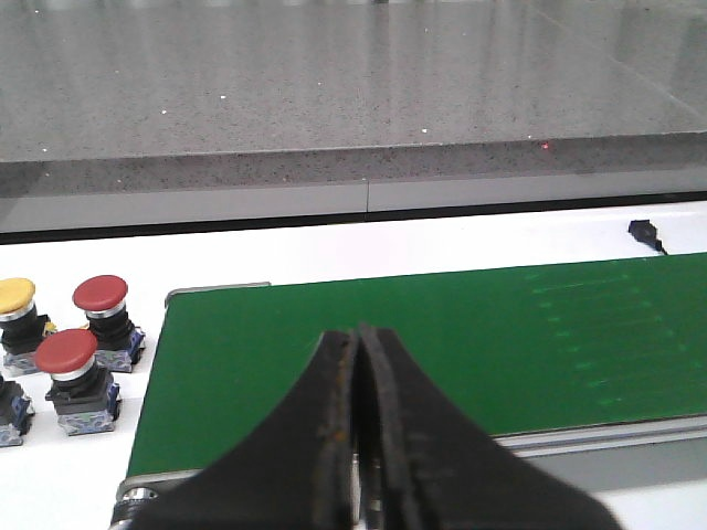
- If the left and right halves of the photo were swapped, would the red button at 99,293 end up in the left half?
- no
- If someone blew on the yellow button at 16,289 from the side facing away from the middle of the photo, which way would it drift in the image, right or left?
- right
